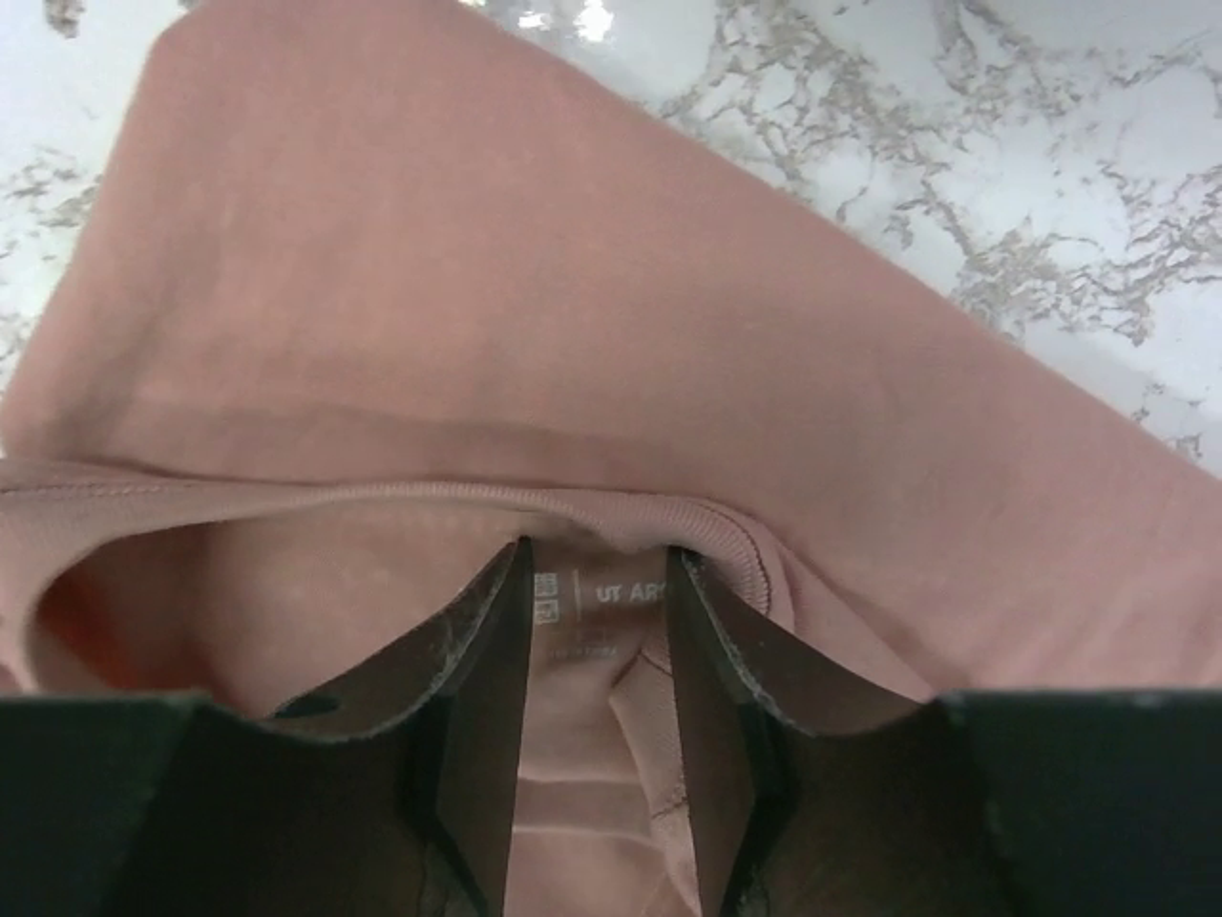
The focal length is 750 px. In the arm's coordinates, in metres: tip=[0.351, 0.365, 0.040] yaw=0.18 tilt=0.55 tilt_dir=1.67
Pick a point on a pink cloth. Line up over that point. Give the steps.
Pink cloth: at (405, 304)
Going straight down, the gripper lands at: (597, 559)
Error right in the image ~ -0.034 m
Error up in the image ~ 0.051 m
Image right, in the arm's axes = (cos(yaw), sin(yaw)) = (cos(0.18), sin(0.18)) = (0.984, 0.179)
Image up, in the arm's axes = (-sin(yaw), cos(yaw)) = (-0.179, 0.984)
Move = error right * image right + error up * image up = -0.034 * (0.984, 0.179) + 0.051 * (-0.179, 0.984) = (-0.043, 0.044) m
Target = tip + move = (0.351, 0.365) + (-0.043, 0.044) = (0.308, 0.409) m
Distance to move = sqrt((-0.043)**2 + 0.044**2) = 0.062 m
Already lined up (within 0.02 m)? 0.062 >= 0.02, so no
